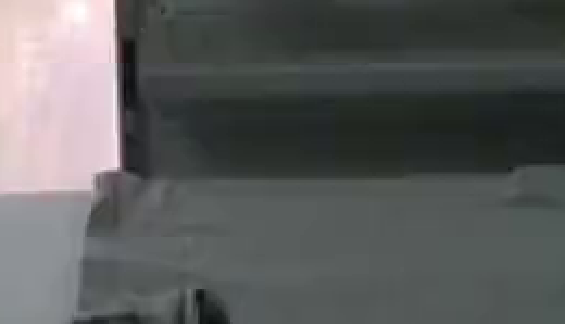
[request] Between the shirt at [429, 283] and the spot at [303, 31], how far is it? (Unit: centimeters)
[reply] About 89.6 cm, straight-line.
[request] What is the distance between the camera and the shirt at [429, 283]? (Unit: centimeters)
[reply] Its depth is about 38.8 cm.
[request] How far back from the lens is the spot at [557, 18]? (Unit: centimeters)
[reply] 137.3 cm, roughly.
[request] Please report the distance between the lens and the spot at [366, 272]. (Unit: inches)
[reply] 15.4 in.
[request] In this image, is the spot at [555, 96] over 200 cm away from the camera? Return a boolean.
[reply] False
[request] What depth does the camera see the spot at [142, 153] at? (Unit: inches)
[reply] 55.0 in from the camera.
